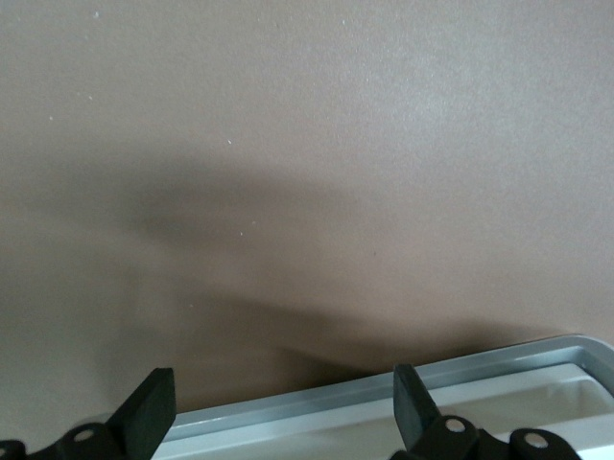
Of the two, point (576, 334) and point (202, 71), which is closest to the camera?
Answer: point (202, 71)
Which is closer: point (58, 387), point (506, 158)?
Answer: point (506, 158)
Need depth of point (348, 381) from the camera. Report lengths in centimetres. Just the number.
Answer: 20.2
